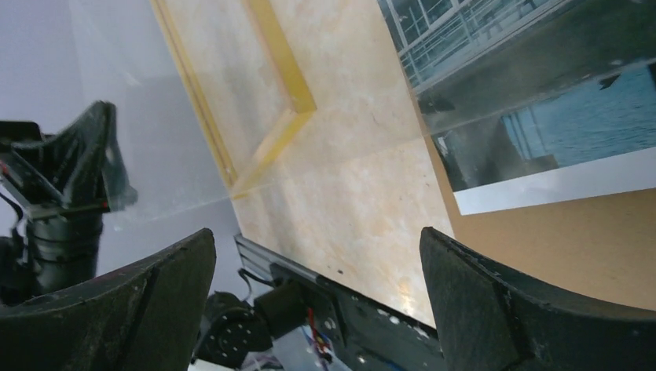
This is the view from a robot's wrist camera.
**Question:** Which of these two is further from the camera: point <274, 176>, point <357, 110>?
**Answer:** point <274, 176>

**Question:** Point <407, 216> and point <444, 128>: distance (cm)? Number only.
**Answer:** 7.9

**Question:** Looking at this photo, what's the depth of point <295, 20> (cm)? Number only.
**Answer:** 28.7

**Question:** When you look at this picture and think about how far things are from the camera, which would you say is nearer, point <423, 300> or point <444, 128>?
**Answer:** point <444, 128>

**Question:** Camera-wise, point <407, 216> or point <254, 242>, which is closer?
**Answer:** point <407, 216>

